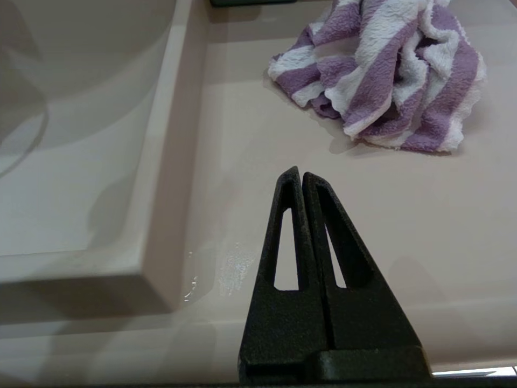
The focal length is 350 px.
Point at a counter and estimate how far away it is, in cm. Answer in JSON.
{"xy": [471, 215], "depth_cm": 23.4}
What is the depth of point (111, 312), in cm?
21.0
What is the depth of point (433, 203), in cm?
24.2
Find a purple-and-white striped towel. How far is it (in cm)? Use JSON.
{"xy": [385, 81], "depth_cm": 23.8}
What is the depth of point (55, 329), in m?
0.21
